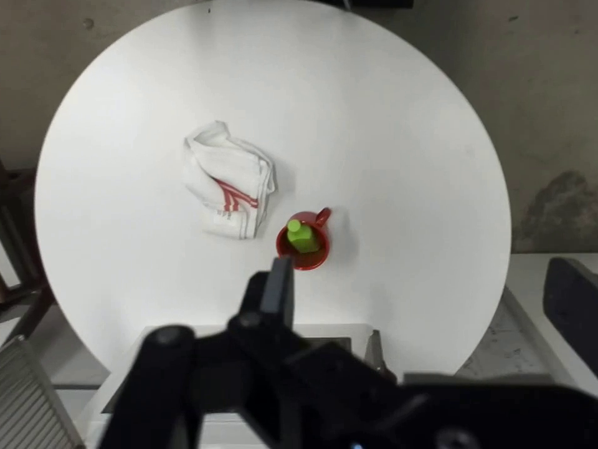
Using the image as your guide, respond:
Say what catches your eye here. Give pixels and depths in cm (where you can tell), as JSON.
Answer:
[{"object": "white cloth", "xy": [231, 171], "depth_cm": 56.5}, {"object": "red mug", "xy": [304, 260]}, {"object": "round table", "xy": [405, 155], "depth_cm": 56.6}]

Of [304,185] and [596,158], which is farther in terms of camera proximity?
[596,158]

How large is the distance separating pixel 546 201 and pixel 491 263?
824 millimetres

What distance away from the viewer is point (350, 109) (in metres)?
0.554

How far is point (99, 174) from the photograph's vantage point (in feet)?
2.031

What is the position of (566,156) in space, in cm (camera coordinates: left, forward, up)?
(-74.6, 122.7, 19.0)

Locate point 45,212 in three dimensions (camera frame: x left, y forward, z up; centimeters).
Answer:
(34.8, 65.7, 1.7)

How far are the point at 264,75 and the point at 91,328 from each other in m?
0.475

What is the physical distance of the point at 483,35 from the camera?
3.793ft

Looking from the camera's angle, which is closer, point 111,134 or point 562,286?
point 562,286

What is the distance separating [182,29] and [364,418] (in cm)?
55.2

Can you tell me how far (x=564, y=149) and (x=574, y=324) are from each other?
1291mm

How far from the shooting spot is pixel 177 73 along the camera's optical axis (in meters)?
0.562

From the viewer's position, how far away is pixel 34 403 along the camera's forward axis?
0.566 m

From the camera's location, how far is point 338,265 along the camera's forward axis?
2.066 feet

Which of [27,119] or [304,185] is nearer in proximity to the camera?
[304,185]

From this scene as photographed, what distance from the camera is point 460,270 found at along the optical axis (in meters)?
0.610

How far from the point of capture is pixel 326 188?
592 mm
